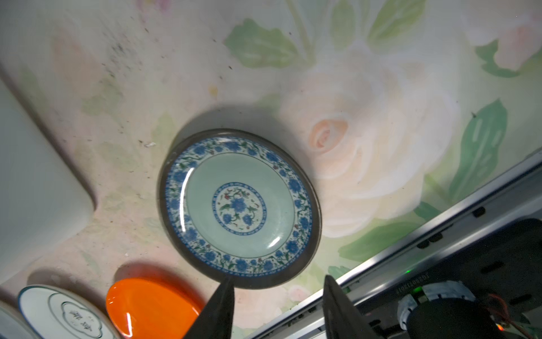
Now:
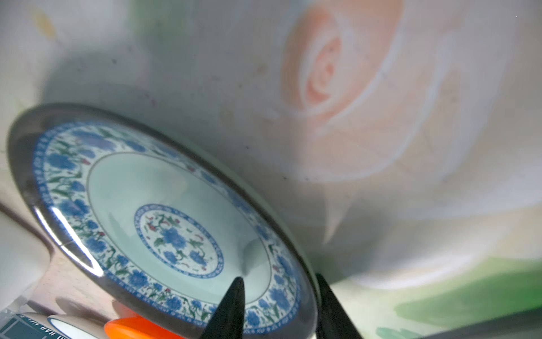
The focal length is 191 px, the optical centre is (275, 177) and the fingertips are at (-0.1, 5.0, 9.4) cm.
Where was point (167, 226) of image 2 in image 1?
[238, 196]
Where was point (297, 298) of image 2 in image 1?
[306, 241]
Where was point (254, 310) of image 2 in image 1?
[270, 259]
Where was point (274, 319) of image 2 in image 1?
[284, 262]
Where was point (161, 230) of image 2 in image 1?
[232, 199]
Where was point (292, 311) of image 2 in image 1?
[299, 252]
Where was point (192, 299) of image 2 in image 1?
[224, 254]
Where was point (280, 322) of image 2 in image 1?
[288, 263]
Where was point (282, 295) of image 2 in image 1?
[294, 244]
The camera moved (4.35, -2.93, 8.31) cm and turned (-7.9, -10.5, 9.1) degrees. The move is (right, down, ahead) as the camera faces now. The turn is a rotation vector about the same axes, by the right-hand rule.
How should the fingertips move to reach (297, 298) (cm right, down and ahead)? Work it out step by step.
Same point in image 1: (306, 241)
Lens distortion: small
Without the rotation = (306, 241) rotated by (7.9, 10.5, -9.1) degrees = (350, 207)
Shift in y = 207 - 298 = -91 px
Pixels from centre = 207 - 177 = 30 px
Depth = (focal length · move down - pixels from centre · move ahead) / shift = (191 · (-2.93) - 30 · 8.31) / (-91) = (-559.63 - 249.3) / (-91) = -808.93 / (-91) = 8.9 cm
Right of the camera ≈ 1.0 cm
Down from the camera ≈ 5.3 cm
From the fingertips = (right, down, depth) - fingertips = (1.0, 5.3, 8.9) - (-0.1, 5.0, 9.4) = (1.1, 0.3, -0.5) cm
Between the fingers? yes
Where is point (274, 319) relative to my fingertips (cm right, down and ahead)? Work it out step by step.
Same point in image 1: (284, 262)
Lens distortion: small
Without the rotation = (284, 262) rotated by (7.9, 10.5, -9.1) degrees = (330, 229)
Shift in y = 229 - 319 = -90 px
Pixels from centre = 229 - 177 = 52 px
Depth = (focal length · move down - pixels from centre · move ahead) / shift = (191 · (-2.93) - 52 · 8.31) / (-90) = (-559.63 - 432.12) / (-90) = -991.75 / (-90) = 11.0 cm
Right of the camera ≈ -0.1 cm
Down from the camera ≈ 7.6 cm
From the fingertips = (right, down, depth) - fingertips = (-0.1, 7.6, 11.0) - (-0.1, 5.0, 9.4) = (0.0, 2.6, 1.6) cm
Between the fingers? no
